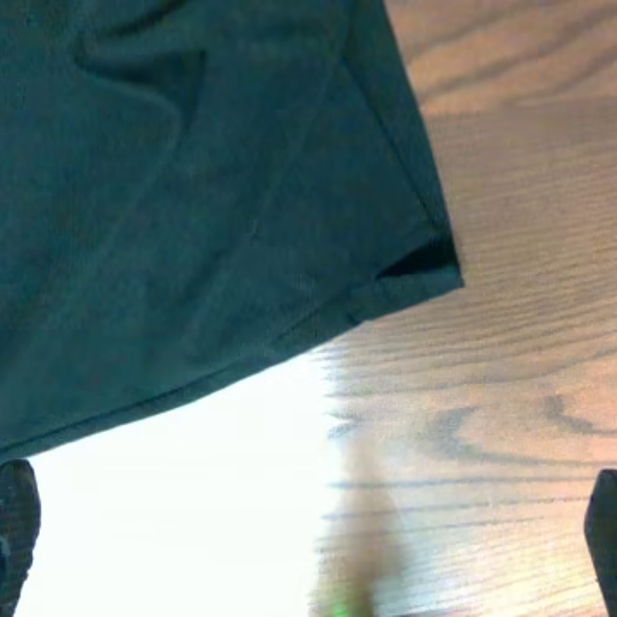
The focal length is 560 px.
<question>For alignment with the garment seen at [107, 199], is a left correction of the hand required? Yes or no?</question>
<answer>yes</answer>
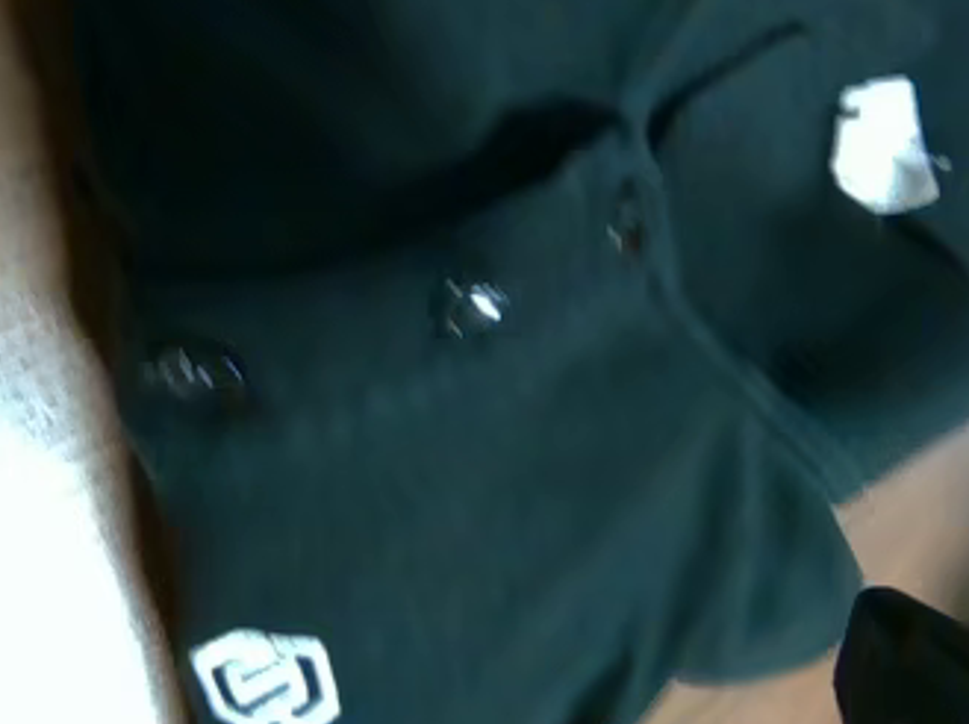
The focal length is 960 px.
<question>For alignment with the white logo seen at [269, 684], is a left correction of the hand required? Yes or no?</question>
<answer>yes</answer>
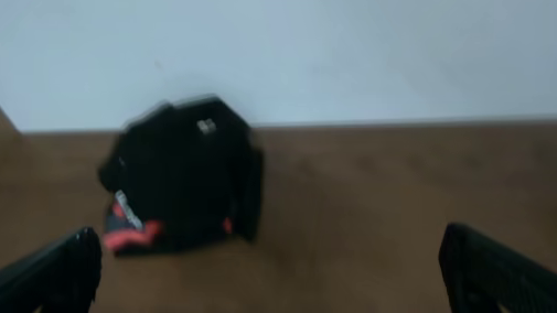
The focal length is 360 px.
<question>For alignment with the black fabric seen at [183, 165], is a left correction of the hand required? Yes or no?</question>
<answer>yes</answer>
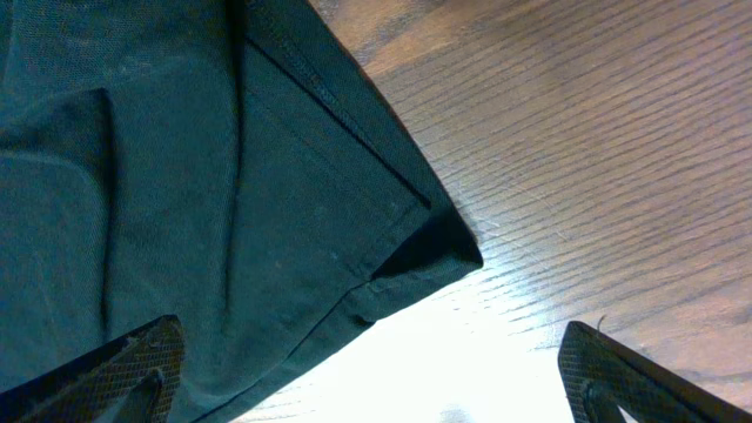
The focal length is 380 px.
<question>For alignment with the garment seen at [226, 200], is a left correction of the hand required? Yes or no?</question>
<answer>yes</answer>
